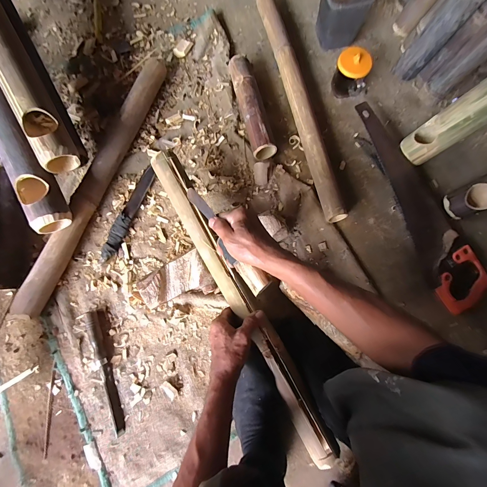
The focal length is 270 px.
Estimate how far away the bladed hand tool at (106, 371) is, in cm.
54.3
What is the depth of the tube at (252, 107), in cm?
66.8
